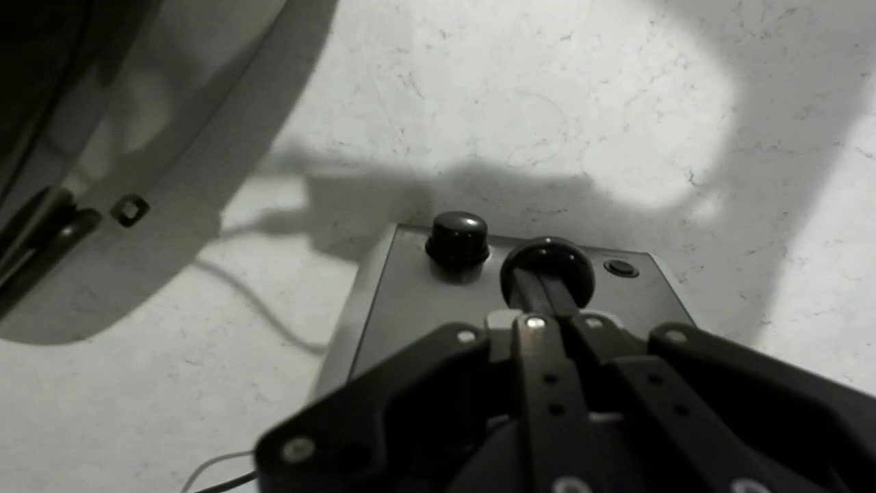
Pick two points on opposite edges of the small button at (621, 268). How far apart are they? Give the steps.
Actual size ≈ 1.6 cm
Endpoints: (605, 263), (638, 274)
Size in the image = √((638 − 605)² + (274 − 263)²) = 35 px
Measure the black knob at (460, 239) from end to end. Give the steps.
Actual size ≈ 2.6 cm
Endpoints: (428, 239), (486, 239)
Size in the image = 486 − 428 = 58 px
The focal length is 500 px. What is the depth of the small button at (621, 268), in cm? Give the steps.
Distance from the camera = focal length × actual size / size in the image = 500 × 1.6 / 35 = 22.9 cm
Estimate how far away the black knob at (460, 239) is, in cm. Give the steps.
Distance from the camera = focal length × actual size / size in the image = 500 × 2.6 / 58 = 22.4 cm
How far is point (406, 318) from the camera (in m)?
0.188
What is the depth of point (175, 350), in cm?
33.4
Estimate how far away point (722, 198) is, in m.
0.266
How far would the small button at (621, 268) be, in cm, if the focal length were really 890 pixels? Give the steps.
Distance from the camera = focal length × actual size / size in the image = 890 × 1.6 / 35 = 40.7 cm
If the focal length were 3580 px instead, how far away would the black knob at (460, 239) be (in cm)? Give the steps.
Distance from the camera = focal length × actual size / size in the image = 3580 × 2.6 / 58 = 160.5 cm
